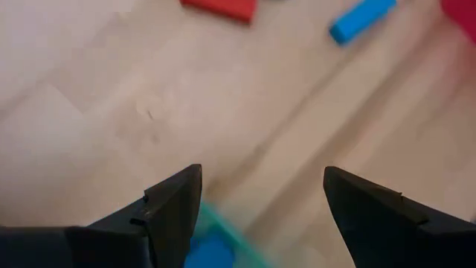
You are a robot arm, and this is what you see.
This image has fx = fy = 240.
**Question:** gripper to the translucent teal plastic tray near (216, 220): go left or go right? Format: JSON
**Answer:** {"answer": "left"}

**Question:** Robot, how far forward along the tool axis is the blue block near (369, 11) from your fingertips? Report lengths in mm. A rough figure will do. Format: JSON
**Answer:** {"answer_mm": 189}

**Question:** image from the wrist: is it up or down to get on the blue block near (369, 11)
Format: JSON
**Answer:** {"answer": "up"}

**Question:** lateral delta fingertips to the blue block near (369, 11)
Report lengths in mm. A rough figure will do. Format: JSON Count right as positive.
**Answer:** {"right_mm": 127}

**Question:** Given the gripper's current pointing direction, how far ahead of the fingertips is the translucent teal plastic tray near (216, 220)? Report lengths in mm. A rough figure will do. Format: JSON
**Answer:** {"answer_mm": 96}

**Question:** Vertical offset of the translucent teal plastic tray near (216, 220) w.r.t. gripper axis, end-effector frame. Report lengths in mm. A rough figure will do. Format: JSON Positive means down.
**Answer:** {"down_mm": 102}

